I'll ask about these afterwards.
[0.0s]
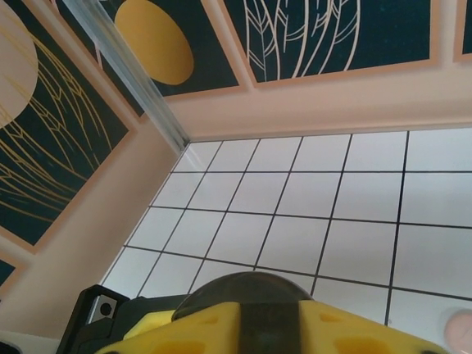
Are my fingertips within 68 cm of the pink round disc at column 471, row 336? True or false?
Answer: true
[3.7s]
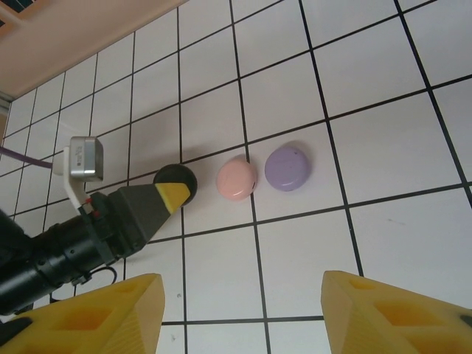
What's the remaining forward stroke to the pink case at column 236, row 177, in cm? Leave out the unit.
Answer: 23.3
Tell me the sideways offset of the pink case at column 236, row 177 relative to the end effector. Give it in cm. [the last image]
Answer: left by 0.2
